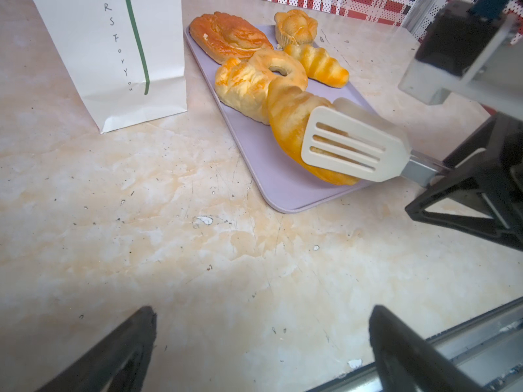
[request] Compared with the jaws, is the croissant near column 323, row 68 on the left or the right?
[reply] Right
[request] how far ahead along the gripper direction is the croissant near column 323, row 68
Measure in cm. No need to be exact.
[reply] 39 centimeters
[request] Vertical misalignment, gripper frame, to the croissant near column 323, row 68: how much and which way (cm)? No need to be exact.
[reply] Up 10 centimeters
